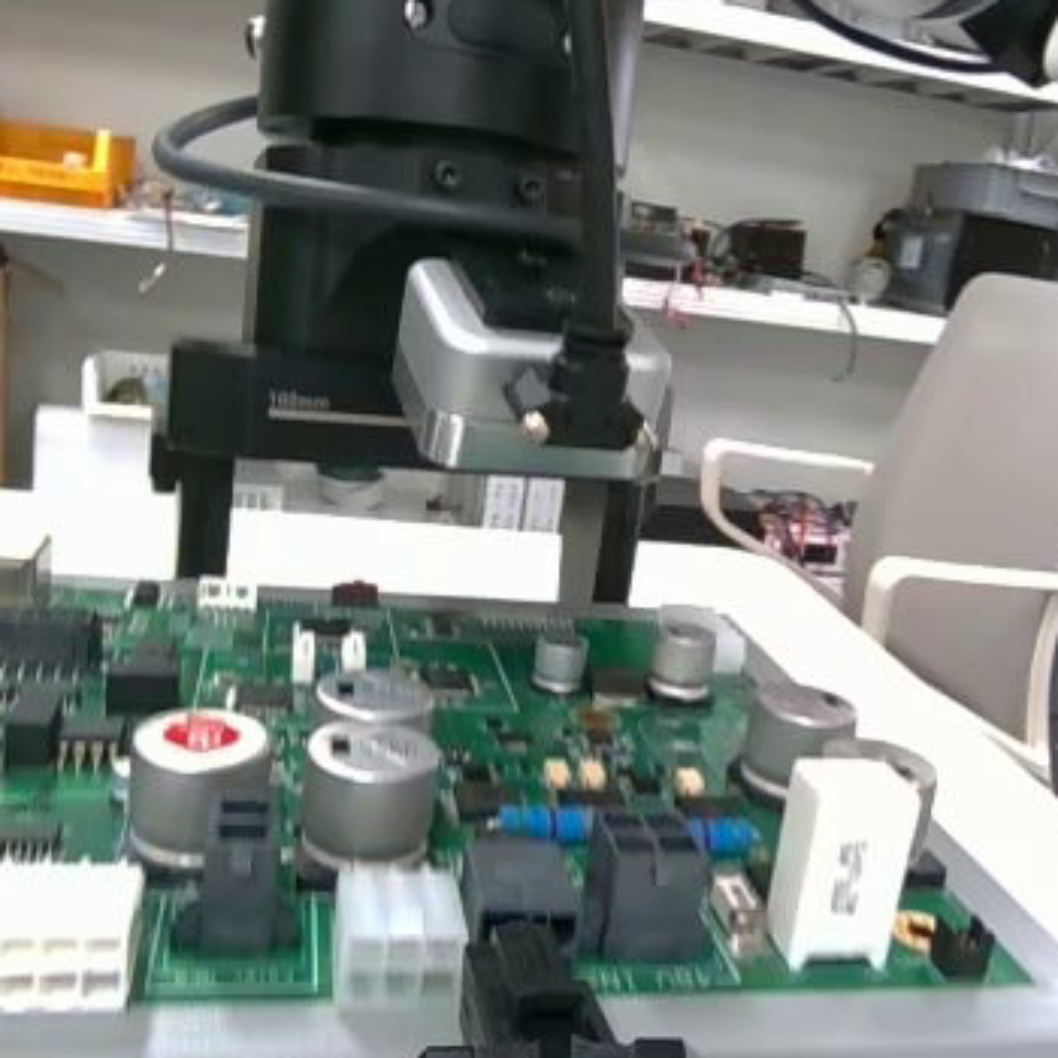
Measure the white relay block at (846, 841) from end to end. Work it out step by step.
True size ≈ 2.8 cm
Opposite edges: (821, 959), (864, 761)
Apparent size = √((864 - 821)² + (959 - 761)²) = 203 px
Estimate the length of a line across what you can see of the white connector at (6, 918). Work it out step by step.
True size ≈ 1.7 cm
Opposite edges: (6, 863), (6, 1011)
Apparent size = 1011 - 863 = 148 px
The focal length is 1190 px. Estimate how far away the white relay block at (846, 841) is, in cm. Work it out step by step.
Depth = focal length × true size / apparent size = 1190 × 2.8 / 203 = 16.4 cm
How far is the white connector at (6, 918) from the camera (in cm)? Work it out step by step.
Depth = focal length × true size / apparent size = 1190 × 1.7 / 148 = 13.7 cm
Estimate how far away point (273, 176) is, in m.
0.253
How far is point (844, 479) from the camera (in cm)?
168.7
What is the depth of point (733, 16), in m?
2.420
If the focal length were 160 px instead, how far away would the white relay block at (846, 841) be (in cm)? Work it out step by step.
Depth = focal length × true size / apparent size = 160 × 2.8 / 203 = 2.2 cm
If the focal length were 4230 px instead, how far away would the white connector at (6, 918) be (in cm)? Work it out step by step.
Depth = focal length × true size / apparent size = 4230 × 1.7 / 148 = 48.6 cm
